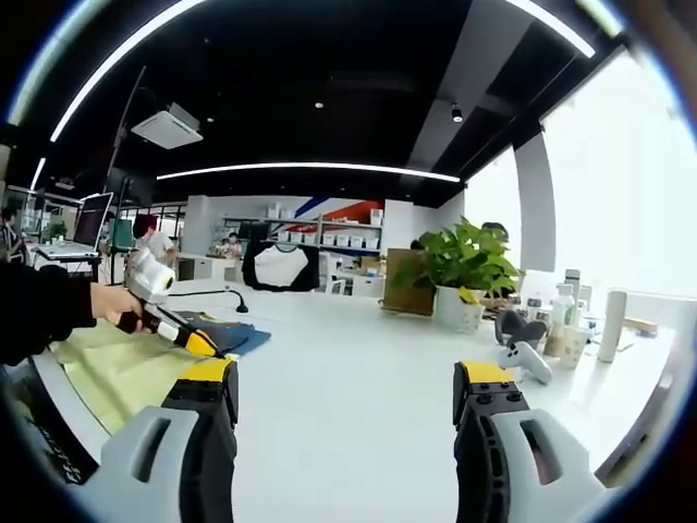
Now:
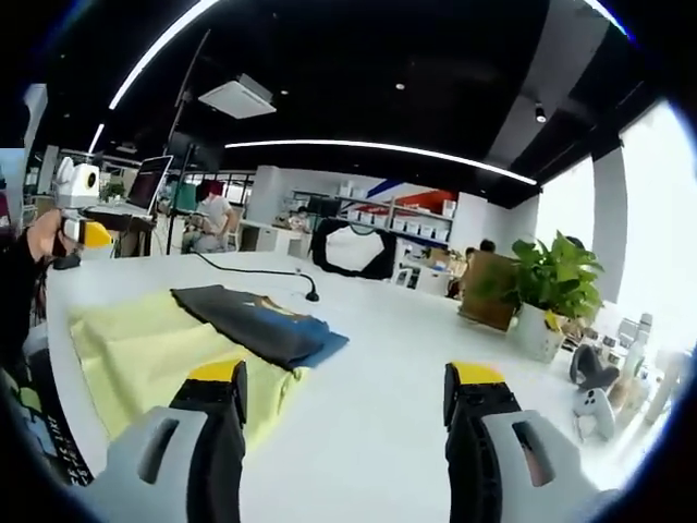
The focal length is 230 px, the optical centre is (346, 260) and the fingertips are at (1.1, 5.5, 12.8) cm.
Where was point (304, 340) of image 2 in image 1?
[233, 338]
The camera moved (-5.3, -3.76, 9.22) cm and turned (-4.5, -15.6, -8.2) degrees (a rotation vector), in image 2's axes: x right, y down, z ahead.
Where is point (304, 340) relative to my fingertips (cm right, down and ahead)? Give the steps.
Match in image 1: (233, 338)
Lens distortion: too large to triangulate
Depth ~ 36.0 cm
Right of the camera ~ -6.9 cm
Down from the camera ~ 13.2 cm
From the fingertips = (right, down, depth) - fingertips = (-6.9, 13.2, 36.0) - (1.1, 5.5, 12.8) = (-8.0, 7.7, 23.2) cm
Between the fingers? no
